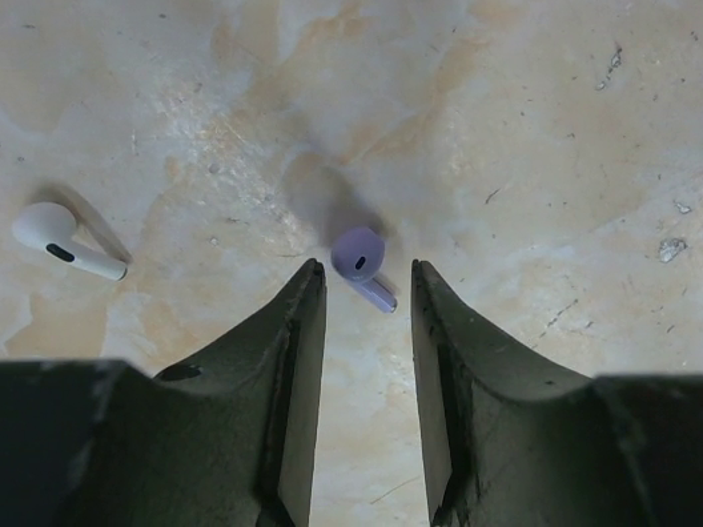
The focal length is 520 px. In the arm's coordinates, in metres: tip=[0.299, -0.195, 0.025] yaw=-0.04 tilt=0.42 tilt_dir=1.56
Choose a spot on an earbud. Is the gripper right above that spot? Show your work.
Earbud: at (44, 226)
Spot straight below the gripper: (370, 265)
Gap right in the picture ≈ -0.090 m
Gap up in the picture ≈ 0.016 m
Picture right, in the arm's axes = (cos(yaw), sin(yaw)) = (cos(-0.04), sin(-0.04)) = (0.999, -0.040)
Picture up, in the arm's axes = (-sin(yaw), cos(yaw)) = (0.040, 0.999)
Move = gap right × picture right + gap up × picture up = -0.090 × (0.999, -0.040) + 0.016 × (0.040, 0.999) = (-0.089, 0.020) m
New position = tip + move = (0.299, -0.195) + (-0.089, 0.020) = (0.210, -0.175) m
Distance to move = √((-0.089)² + 0.020²) = 0.091 m
Lined up (within 0.02 m)? 0.091 ≥ 0.02, so no
